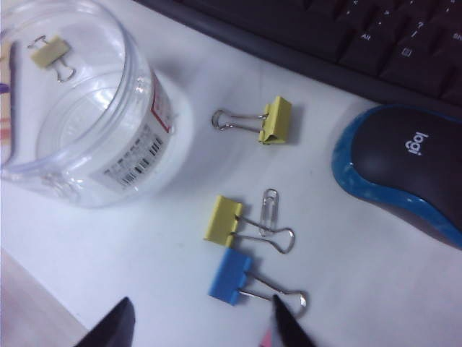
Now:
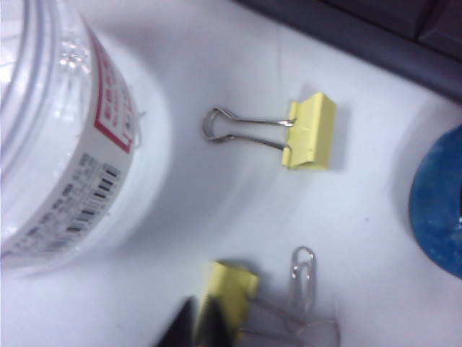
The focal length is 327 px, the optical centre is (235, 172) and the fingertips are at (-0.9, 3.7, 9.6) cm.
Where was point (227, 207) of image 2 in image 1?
[226, 166]
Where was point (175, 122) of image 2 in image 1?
[195, 119]
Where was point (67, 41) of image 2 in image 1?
[140, 77]
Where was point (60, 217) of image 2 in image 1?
[132, 157]
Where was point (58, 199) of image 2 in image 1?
[133, 145]
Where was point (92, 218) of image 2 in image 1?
[147, 167]
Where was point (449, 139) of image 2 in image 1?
[355, 118]
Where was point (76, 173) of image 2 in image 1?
[141, 133]
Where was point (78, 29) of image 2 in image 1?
[146, 70]
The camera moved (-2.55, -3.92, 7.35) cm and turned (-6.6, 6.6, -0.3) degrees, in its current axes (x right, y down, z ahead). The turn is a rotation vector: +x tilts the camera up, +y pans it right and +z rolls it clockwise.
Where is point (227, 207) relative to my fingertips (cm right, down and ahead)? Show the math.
Match in image 1: (226, 166)
Lens distortion: small
Corrected for the turn = (226, 166) rotated by (6.6, -6.6, 0.3) degrees = (188, 128)
Shift in y = 128 − 207 = -79 px
Pixels from centre = 128 − 172 = -44 px
Depth = (focal length × move down − pixels from centre × move ahead) ÷ shift = (327 × (-3.92) − (-44) × 7.35) ÷ (-79) = (-1281.84 − (-323.4)) ÷ (-79) = -958.44 ÷ (-79) = 12.1 cm
Right of the camera = (x − centre x) × depth ÷ focal length = (227 − 235) × 12.1 ÷ 327 = -0.3 cm
Down from the camera = (y − centre y) × depth ÷ focal length = (207 − 172) × 12.1 ÷ 327 = 1.3 cm
Offset = (right, down, depth) − fingertips = (-0.3, 1.3, 12.1) − (-0.9, 3.7, 9.6) = (0.6, -2.4, 2.5) cm
Between the fingers? no
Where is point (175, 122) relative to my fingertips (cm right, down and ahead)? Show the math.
Match in image 1: (195, 119)
Lens distortion: small
Corrected for the turn = (195, 119) rotated by (6.6, -6.6, 0.3) degrees = (155, 77)
Shift in y = 77 − 122 = -45 px
Pixels from centre = 77 − 172 = -95 px
Depth = (focal length × move down − pixels from centre × move ahead) ÷ shift = (327 × (-3.92) − (-95) × 7.35) ÷ (-45) = (-1281.84 − (-698.25)) ÷ (-45) = -583.59 ÷ (-45) = 13.0 cm
Right of the camera = (x − centre x) × depth ÷ focal length = (175 − 235) × 13.0 ÷ 327 = -2.4 cm
Down from the camera = (y − centre y) × depth ÷ focal length = (122 − 172) × 13.0 ÷ 327 = -2.0 cm
Offset = (right, down, depth) − fingertips = (-2.4, -2.0, 13.0) − (-0.9, 3.7, 9.6) = (-1.5, -5.7, 3.4) cm
Between the fingers? no
